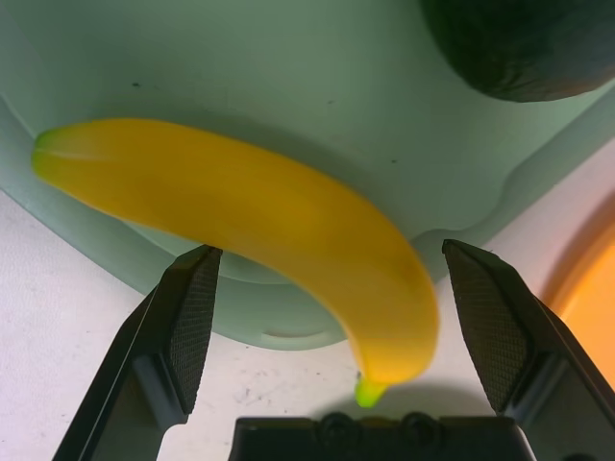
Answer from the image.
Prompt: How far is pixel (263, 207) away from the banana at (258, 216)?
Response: Around 0.003 m.

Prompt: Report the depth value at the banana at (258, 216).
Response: Maybe 0.116 m.

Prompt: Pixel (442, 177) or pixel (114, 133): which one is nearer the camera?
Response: Looks like pixel (114, 133).

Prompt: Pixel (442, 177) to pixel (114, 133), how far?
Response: Straight line: 0.115 m.

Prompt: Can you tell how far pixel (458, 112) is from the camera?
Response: Around 0.135 m.

